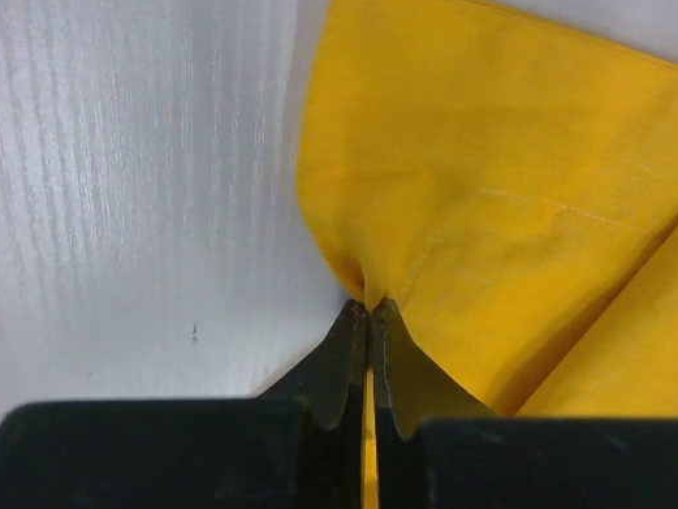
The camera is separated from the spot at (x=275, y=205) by 13.0 centimetres.
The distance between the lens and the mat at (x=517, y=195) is 13.2 centimetres.
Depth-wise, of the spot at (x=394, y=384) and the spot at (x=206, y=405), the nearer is the spot at (x=206, y=405).
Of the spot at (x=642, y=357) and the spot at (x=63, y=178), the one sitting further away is the spot at (x=642, y=357).
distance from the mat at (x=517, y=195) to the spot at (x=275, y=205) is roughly 6.3 centimetres
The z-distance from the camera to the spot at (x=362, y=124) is 12.2 centimetres.
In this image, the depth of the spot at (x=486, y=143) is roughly 12.6 centimetres.
